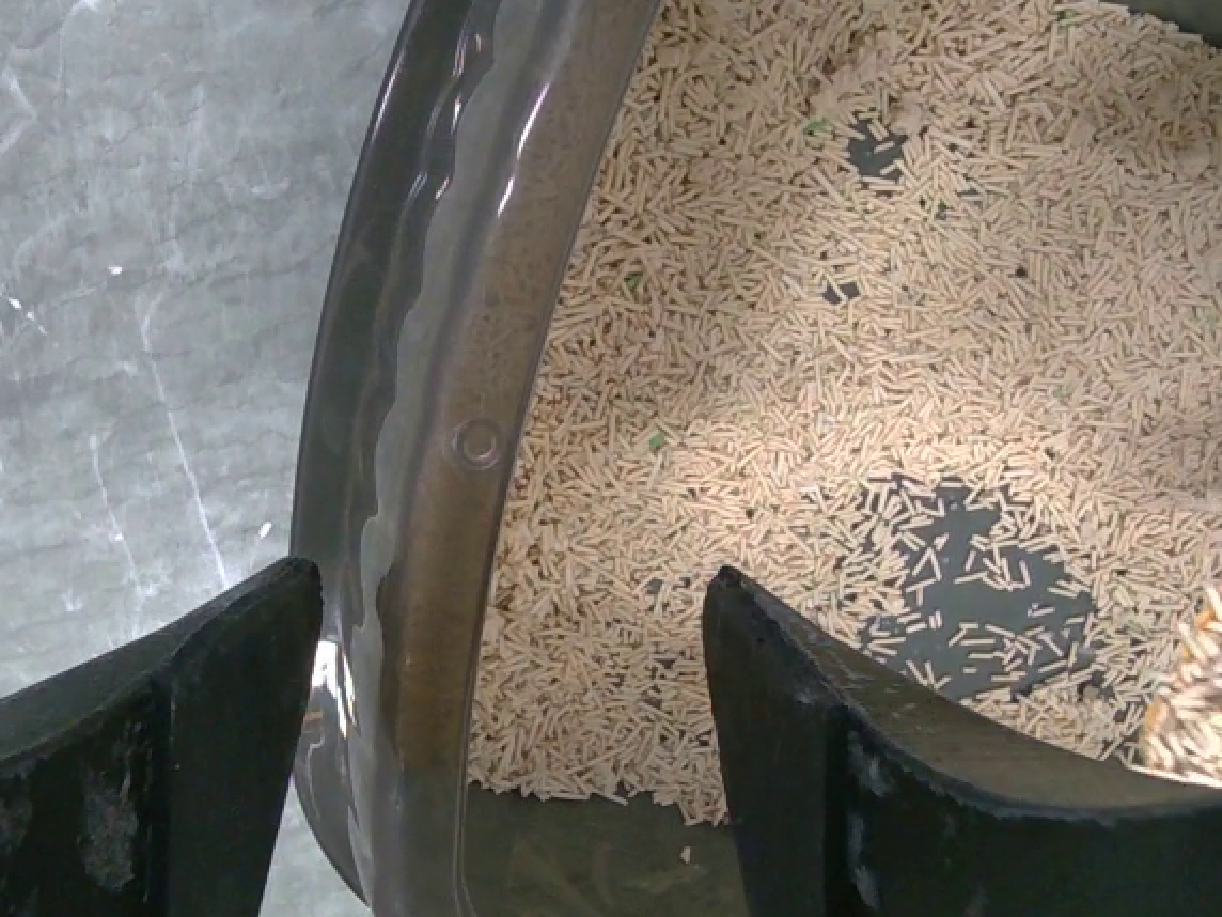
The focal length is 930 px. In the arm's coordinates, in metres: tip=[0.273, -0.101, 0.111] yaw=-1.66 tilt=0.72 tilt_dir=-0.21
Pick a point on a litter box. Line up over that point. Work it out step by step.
Litter box: at (511, 886)
Spot straight below the gripper: (485, 471)
Gap right in the picture ≈ 0.004 m
Gap up in the picture ≈ -0.087 m
Picture right, in the arm's axes = (cos(yaw), sin(yaw)) = (cos(-1.66), sin(-1.66)) = (-0.089, -0.996)
Picture up, in the arm's axes = (-sin(yaw), cos(yaw)) = (0.996, -0.089)
Move = gap right · picture right + gap up · picture up = 0.004 · (-0.089, -0.996) + (-0.087) · (0.996, -0.089) = (-0.087, 0.004) m
Target = tip + move = (0.273, -0.101) + (-0.087, 0.004) = (0.186, -0.097) m
Length of the move = √((-0.087)² + 0.004²) = 0.087 m
Lined up before the move (within 0.02 m)? 0.087 ≥ 0.02, so no
